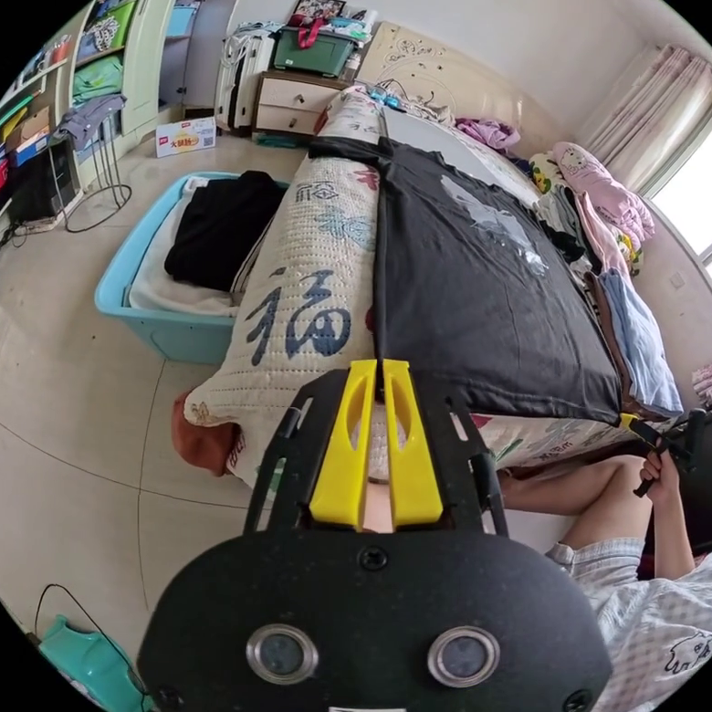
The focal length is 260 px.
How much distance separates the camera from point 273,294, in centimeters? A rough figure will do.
24 centimeters
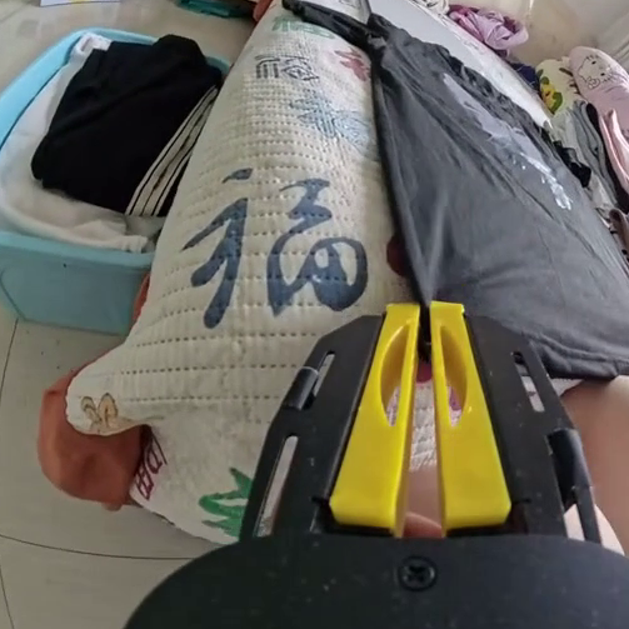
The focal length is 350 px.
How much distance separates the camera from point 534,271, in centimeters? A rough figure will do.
27 centimeters
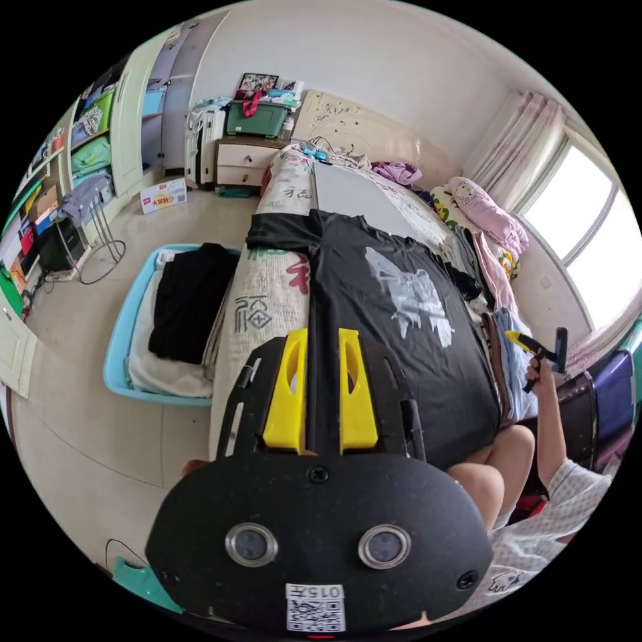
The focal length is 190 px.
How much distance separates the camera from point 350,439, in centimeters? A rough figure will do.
6 centimeters
